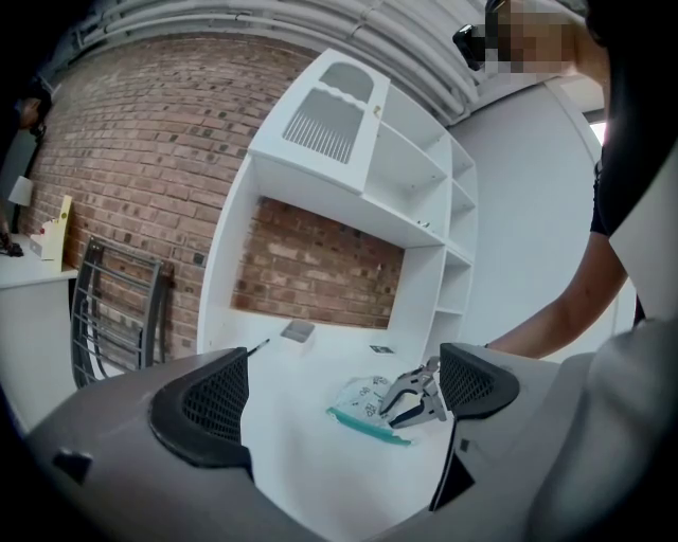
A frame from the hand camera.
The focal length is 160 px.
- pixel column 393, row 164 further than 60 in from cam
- no
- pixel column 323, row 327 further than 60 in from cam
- no
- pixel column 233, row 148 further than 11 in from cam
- yes
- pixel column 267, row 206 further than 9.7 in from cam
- yes
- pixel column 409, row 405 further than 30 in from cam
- no
